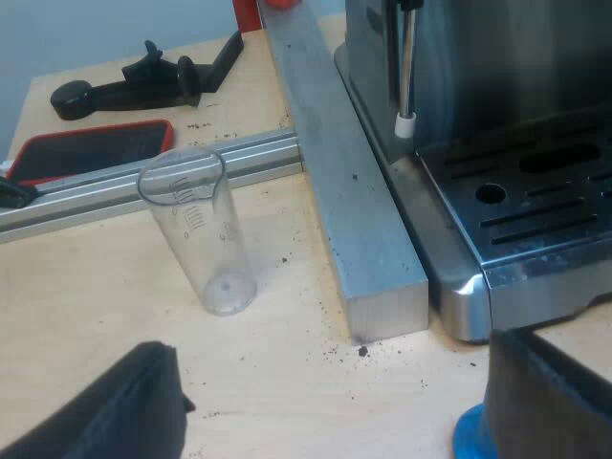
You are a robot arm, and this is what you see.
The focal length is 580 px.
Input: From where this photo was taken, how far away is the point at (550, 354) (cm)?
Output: 10.0 centimeters
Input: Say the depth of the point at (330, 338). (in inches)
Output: 15.0 inches
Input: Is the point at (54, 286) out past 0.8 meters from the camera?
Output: no
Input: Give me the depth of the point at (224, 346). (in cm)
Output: 38.8 centimeters
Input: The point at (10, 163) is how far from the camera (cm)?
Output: 56.0 centimeters
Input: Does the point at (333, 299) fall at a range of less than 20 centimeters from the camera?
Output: no
